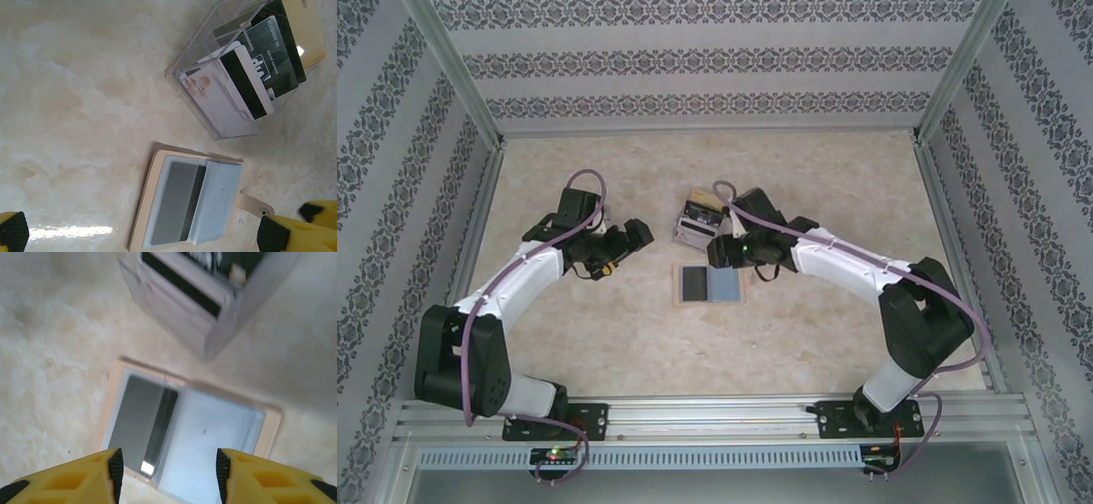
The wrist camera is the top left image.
In the wrist view, the vertical jog that puts the tool tip in line with the boxy card holder seen at [176, 74] is 3.2 cm up.
To bring the tool in line with the boxy card holder seen at [176, 74], nudge it right.
Relative to where the gripper currently aims, the dark green card seen at [274, 50] lies 11.7 cm right and 5.2 cm up.
The matt beige card seen at [143, 203] sits 12.6 cm from the gripper's fingertips.
For the dark grey glossy card seen at [175, 203] versus the pale grey-blue card seen at [217, 198], the item nearer the tool tip is the dark grey glossy card.
